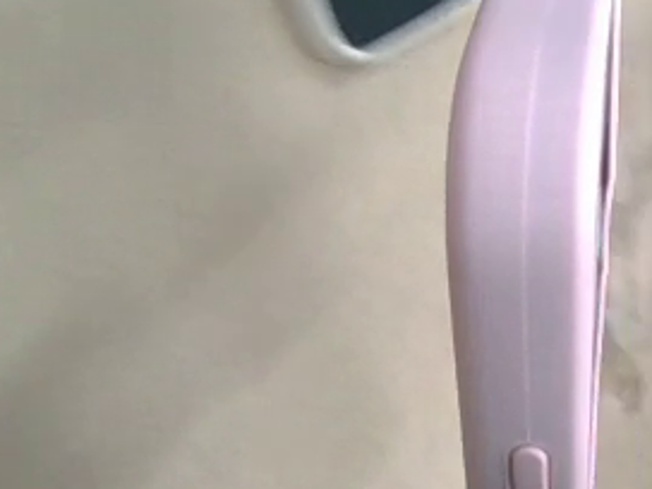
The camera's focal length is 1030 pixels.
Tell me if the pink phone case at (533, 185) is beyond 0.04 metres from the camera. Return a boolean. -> true
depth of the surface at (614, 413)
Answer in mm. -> 386
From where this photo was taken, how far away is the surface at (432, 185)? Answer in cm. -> 32.0
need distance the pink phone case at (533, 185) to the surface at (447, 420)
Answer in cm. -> 24.9
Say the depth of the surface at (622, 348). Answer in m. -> 0.390
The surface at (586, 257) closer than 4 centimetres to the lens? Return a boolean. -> false
